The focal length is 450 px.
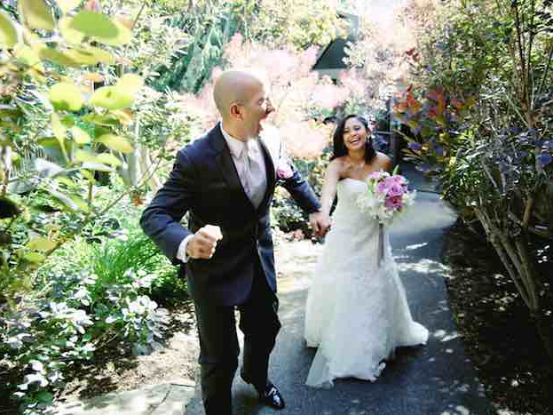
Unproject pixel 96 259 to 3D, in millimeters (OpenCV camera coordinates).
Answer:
(-1700, 485, 4218)

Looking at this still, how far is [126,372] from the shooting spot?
11.2 ft

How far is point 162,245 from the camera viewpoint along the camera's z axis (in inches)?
78.4

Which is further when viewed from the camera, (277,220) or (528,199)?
(277,220)

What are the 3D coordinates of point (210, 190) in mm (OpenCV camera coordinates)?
(-345, -88, 2362)

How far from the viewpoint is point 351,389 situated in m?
3.27

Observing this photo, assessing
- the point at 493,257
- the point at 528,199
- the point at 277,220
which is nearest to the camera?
the point at 528,199

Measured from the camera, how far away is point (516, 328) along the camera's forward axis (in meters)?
4.12

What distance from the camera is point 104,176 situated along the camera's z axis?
8.18 metres

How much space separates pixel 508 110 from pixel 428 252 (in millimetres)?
4142

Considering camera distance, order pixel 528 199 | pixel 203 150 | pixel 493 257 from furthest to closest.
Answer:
pixel 493 257
pixel 528 199
pixel 203 150

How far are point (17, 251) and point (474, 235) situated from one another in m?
7.18

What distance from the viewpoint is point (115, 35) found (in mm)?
631

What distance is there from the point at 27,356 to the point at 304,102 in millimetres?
6123

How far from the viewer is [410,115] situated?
19.3ft

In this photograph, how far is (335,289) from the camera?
375cm

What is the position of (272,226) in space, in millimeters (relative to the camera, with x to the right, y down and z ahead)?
(-60, 301, 7298)

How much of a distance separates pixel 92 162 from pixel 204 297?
66.2 inches

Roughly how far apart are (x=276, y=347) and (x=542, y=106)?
2753 millimetres

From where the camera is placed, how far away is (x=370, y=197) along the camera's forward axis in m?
3.58

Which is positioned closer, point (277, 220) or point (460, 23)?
point (460, 23)

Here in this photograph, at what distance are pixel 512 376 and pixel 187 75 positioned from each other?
27.0 ft

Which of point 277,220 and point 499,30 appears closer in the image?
point 499,30
